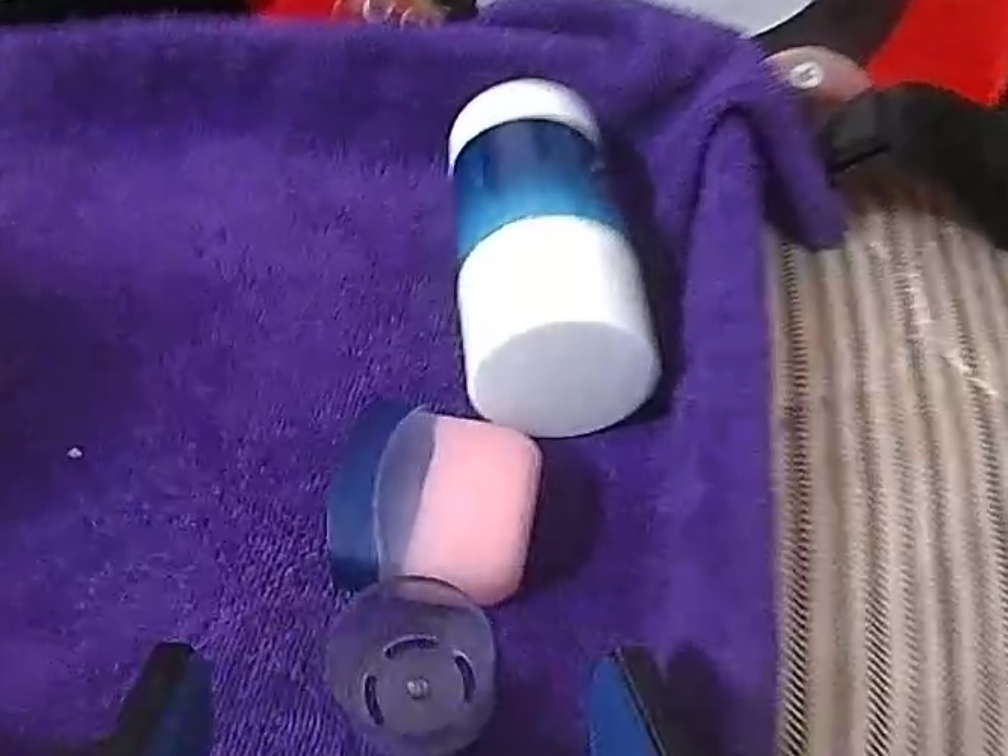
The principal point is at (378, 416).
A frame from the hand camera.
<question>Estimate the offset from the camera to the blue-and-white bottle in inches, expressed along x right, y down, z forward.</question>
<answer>(1.0, -1.1, 6.6)</answer>
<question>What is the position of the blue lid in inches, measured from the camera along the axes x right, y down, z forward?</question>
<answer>(-0.2, 0.5, 6.4)</answer>
